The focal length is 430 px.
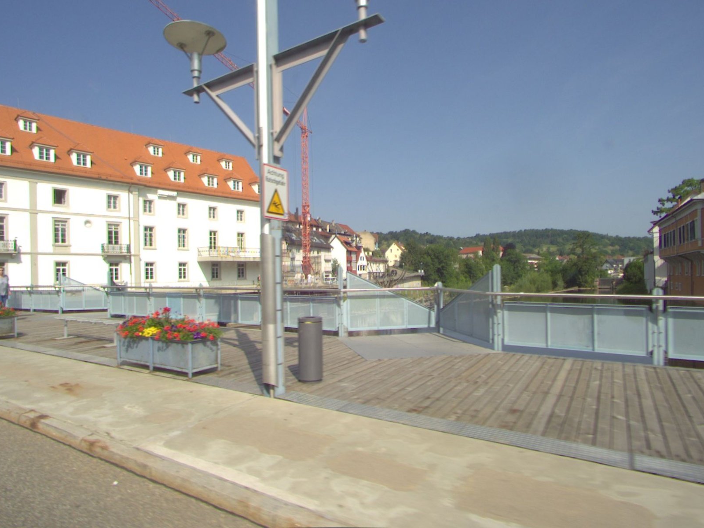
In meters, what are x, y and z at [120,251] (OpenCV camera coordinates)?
(-22.82, -1.22, 41.63)

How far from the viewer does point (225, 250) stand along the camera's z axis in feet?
164

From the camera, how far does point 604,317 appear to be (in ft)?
22.4

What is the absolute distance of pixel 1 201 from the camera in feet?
114

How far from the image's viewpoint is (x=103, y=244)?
40.5 metres

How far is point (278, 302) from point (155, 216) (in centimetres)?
1868

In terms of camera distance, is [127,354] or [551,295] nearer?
[127,354]

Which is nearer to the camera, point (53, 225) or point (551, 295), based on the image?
point (551, 295)

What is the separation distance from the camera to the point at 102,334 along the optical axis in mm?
9855

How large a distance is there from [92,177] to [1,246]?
30.6ft

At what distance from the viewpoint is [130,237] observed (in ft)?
139

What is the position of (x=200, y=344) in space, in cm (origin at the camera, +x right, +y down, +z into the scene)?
(-206, 105, 577)

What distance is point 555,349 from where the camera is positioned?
283 inches

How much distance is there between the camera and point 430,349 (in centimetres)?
786

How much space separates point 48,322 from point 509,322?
1262 centimetres

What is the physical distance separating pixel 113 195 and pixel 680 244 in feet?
190

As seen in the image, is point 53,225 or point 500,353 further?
point 53,225

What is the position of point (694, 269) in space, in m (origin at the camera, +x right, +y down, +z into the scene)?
(35.58, 0.61, 46.50)

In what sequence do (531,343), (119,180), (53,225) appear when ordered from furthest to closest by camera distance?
(119,180)
(53,225)
(531,343)

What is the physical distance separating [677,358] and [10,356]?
35.0 ft

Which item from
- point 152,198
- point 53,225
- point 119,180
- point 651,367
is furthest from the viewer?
point 152,198

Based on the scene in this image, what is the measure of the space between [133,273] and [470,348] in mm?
42085

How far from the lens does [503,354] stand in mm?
7446
